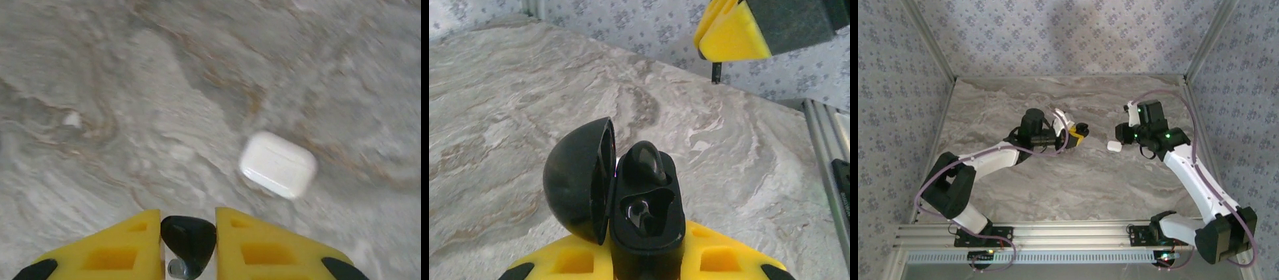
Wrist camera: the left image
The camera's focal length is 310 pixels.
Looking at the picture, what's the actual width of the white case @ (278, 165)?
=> 0.059 metres
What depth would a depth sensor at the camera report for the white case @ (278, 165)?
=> 0.262 metres
